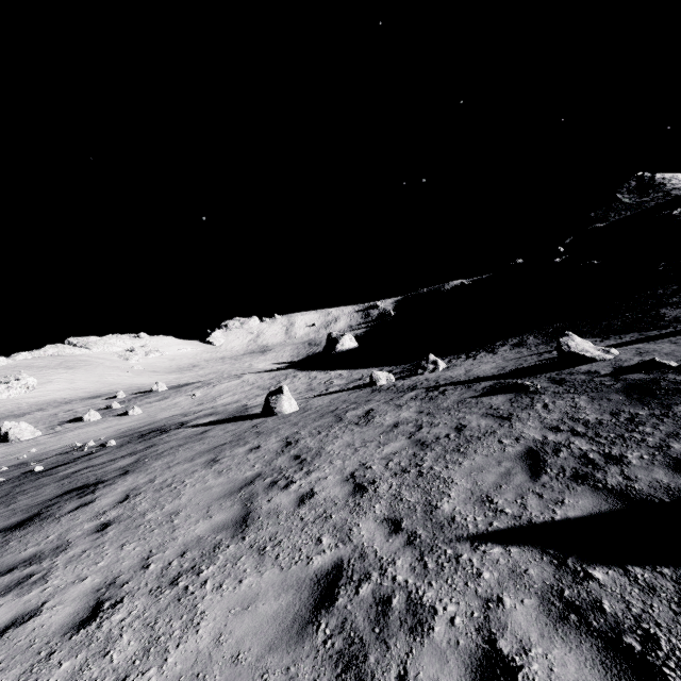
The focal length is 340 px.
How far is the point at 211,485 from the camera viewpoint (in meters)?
7.89

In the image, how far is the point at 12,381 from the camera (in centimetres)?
5519

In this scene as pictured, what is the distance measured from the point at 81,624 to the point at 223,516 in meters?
2.35

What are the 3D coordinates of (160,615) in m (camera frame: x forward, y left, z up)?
(4.15, 2.20, -3.35)

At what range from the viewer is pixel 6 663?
3.83 m

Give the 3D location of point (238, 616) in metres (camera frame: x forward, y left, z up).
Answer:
(3.91, 1.17, -3.17)

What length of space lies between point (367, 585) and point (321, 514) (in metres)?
1.79

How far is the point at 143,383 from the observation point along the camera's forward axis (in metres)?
73.1

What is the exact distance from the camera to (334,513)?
18.4ft

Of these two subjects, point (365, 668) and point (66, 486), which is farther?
point (66, 486)

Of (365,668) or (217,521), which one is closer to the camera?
(365,668)

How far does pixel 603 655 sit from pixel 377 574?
2.21 meters

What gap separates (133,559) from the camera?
5.46 m

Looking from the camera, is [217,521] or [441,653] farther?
[217,521]

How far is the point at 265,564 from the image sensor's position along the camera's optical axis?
4699 millimetres

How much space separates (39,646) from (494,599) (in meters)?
5.20

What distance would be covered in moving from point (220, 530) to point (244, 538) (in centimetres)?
67

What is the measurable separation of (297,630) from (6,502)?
11.0 metres

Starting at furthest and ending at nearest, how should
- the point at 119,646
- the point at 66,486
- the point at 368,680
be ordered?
the point at 66,486 > the point at 119,646 > the point at 368,680

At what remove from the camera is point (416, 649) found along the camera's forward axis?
3.14 m

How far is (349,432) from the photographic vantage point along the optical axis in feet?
32.3

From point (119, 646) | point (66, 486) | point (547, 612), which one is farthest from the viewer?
point (66, 486)

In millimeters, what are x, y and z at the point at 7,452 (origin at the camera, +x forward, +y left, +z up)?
(19672, 19211, -6486)
